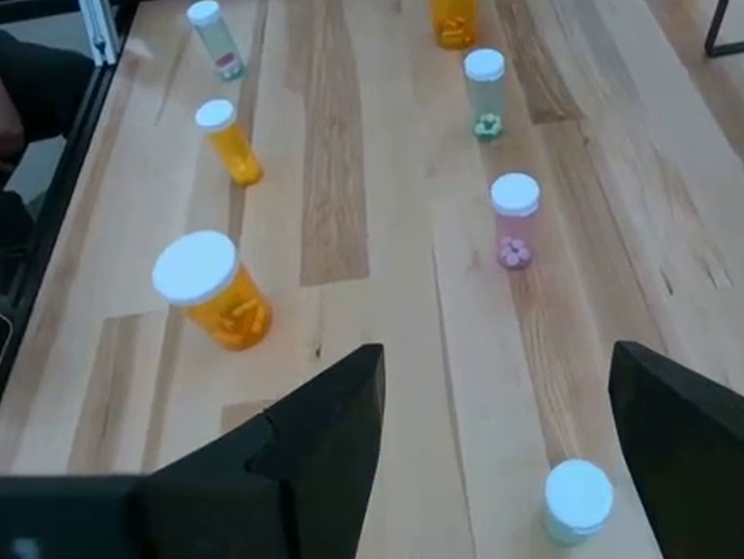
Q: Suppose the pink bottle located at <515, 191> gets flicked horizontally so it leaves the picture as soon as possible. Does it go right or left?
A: Right
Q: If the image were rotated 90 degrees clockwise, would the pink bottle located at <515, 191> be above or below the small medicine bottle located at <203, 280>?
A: Below
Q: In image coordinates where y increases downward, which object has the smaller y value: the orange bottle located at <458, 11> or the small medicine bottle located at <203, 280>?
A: The orange bottle
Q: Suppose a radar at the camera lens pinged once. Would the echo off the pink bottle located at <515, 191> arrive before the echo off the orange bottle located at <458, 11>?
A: Yes
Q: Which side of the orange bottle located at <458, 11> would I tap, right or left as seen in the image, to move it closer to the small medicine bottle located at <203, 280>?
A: Right
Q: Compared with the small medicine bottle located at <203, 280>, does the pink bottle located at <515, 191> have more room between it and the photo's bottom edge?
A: Yes
